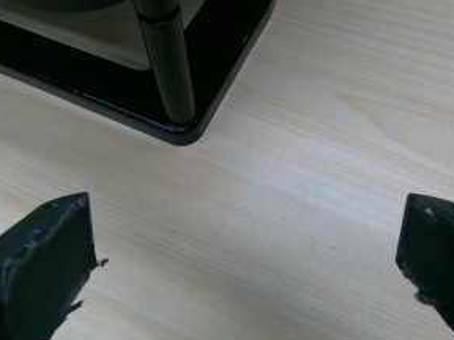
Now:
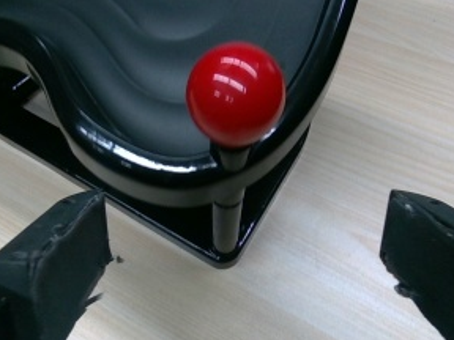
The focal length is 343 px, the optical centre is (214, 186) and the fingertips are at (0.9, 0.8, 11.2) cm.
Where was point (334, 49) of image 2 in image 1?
out of view
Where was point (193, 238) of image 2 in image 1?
[143, 112]
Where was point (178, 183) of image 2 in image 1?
out of view
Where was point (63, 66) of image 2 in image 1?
out of view
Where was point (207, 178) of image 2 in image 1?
out of view
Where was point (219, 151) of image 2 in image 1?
out of view
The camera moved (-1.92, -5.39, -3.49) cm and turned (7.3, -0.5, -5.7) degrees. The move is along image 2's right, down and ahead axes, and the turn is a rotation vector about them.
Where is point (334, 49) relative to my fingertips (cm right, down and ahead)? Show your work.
Same point in image 1: out of view, so can't triangulate
Depth by eye ≈ 14.5 cm
Right of the camera = (x − centre x) × depth / focal length = (334 − 214) × 14.5 / 343 = 5.1 cm
Down from the camera = (y − centre y) × depth / focal length = (49 − 186) × 14.5 / 343 = -5.8 cm
From the fingertips = (right, down, depth) − fingertips = (5.1, -5.8, 14.5) − (0.9, 0.8, 11.2) = (4.2, -6.6, 3.3) cm
Between the fingers? no
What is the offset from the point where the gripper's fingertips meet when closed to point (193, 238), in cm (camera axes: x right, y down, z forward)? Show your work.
Same point in image 1: (143, 112)
Lens distortion: small
With the camera's turn undone = (143, 112) rotated by (-7.3, 0.5, 5.7) degrees = (153, 150)
Parallax in y = 150 − 238 = -88 px
Pixels from centre = 150 − 186 = -36 px
Depth = (focal length × move down − pixels from centre × move ahead) / parallax = (343 × (-5.39) − (-36) × (-3.49)) / (-88) = (-1848.77 − 125.64) / (-88) = -1974.41 / (-88) = 22.4 cm
Right of the camera = (x − centre x) × depth / focal length = (193 − 214) × 22.4 / 343 = -1.4 cm
Down from the camera = (y − centre y) × depth / focal length = (238 − 186) × 22.4 / 343 = 3.4 cm
From the fingertips = (right, down, depth) − fingertips = (-1.4, 3.4, 22.4) − (0.9, 0.8, 11.2) = (-2.3, 2.6, 11.2) cm
Between the fingers? no
